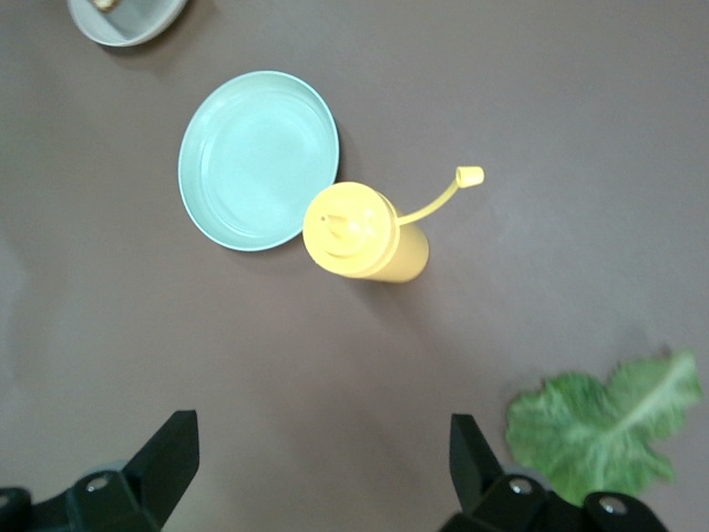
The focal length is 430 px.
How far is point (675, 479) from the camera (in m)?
0.357
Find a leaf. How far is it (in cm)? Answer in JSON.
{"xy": [582, 431], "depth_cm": 36.2}
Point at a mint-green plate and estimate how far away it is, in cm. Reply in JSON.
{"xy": [259, 152], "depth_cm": 48.5}
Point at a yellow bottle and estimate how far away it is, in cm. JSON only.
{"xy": [358, 237], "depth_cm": 27.0}
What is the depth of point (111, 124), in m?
0.565
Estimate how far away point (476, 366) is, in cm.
40.8
